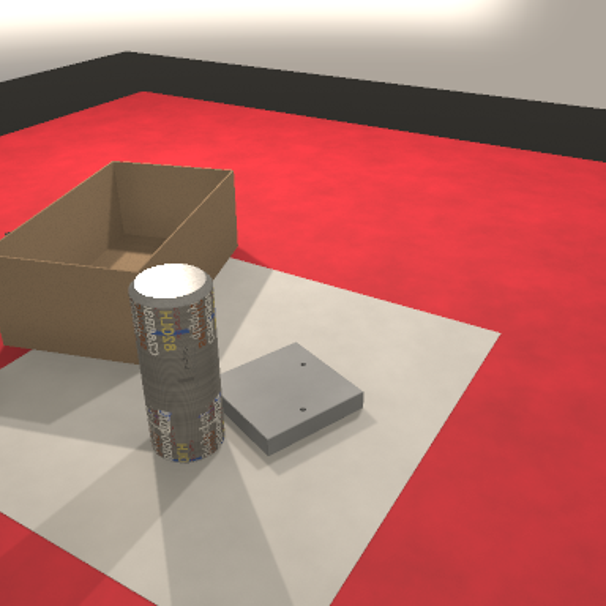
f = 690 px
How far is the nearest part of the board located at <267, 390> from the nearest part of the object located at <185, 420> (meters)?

about 0.01 m

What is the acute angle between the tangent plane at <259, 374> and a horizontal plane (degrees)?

about 0°

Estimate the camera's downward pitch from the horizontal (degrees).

about 31°

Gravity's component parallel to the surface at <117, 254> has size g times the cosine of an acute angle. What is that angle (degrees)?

about 89°

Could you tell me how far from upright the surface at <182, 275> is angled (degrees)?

about 90°

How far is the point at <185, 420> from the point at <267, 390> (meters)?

about 0.09 m

